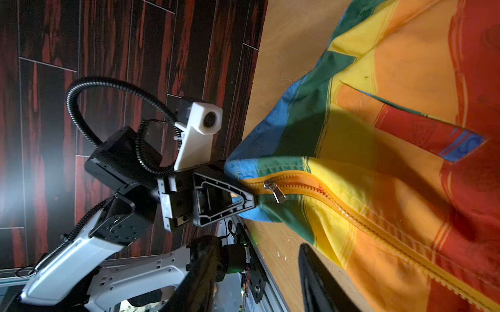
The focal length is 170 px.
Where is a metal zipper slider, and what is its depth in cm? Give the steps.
Position in the image: (269, 184)
Edges: (265, 180), (283, 200)
Apparent span = √((283 - 265)² + (200 - 180)²) = 27 px
True span ≈ 2.6 cm
Distance = focal length · true span / apparent span = 170 · 2.6 / 27 = 16.4 cm
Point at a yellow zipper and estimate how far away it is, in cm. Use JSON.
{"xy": [299, 182], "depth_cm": 17.4}
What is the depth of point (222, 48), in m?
0.616
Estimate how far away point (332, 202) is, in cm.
16.3
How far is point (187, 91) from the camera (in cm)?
60.7
